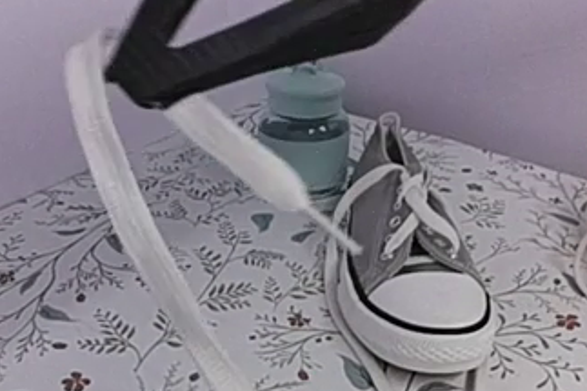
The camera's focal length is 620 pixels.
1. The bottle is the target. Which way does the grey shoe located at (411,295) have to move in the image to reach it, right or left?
left
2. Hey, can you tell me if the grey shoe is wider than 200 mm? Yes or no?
no
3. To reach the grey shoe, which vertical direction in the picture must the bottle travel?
down
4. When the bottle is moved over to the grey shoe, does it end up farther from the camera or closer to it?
closer
